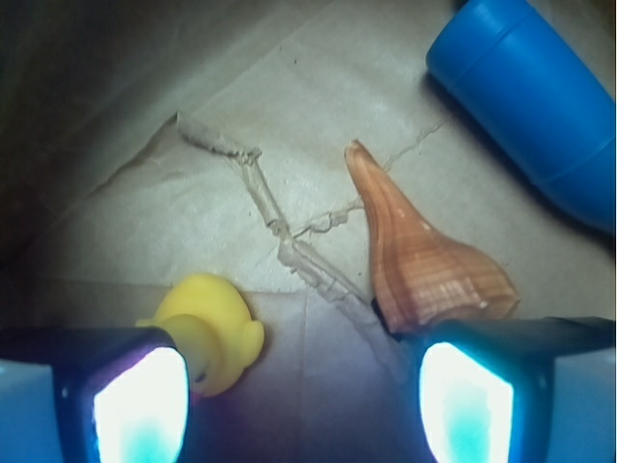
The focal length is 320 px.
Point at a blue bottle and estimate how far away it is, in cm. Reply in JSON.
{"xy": [534, 101], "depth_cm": 8.3}
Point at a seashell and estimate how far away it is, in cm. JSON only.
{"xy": [424, 256], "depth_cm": 8.1}
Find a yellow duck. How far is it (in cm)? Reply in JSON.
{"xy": [210, 327], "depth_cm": 8.6}
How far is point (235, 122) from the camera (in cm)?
11.1
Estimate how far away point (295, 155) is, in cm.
10.8
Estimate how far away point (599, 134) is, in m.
0.078
